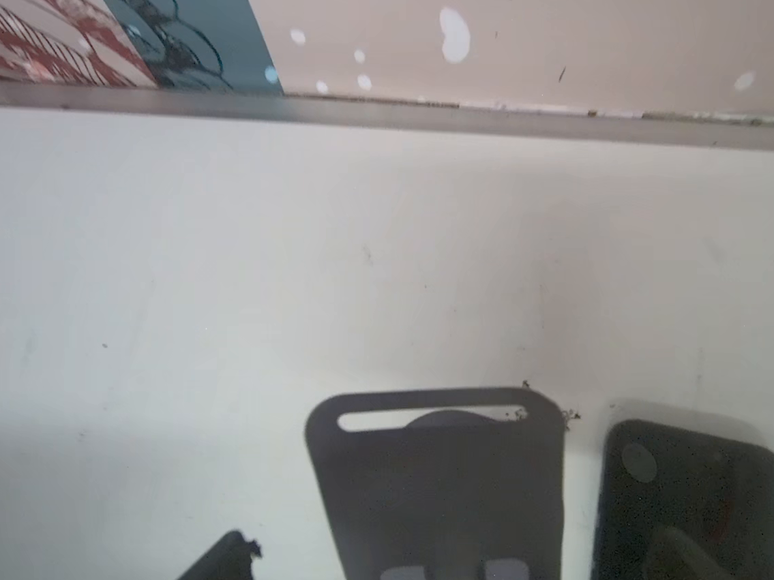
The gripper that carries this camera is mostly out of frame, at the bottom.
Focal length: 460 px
the empty grey phone stand seen at (440,512) distance (gripper tips) (mm) = 21
